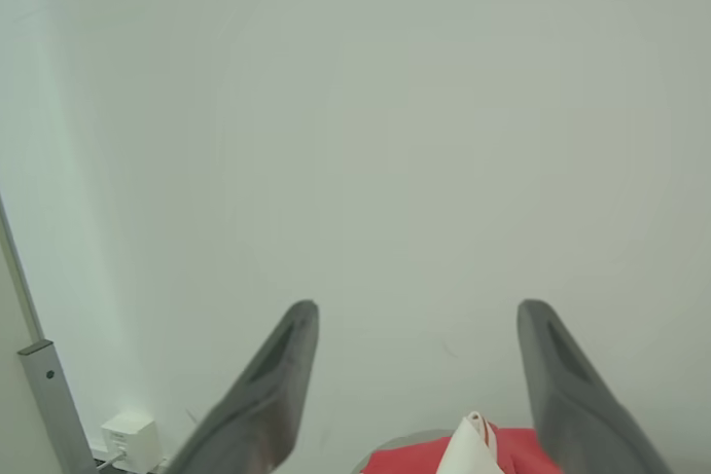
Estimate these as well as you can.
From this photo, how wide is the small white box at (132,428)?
approx. 0.095 m

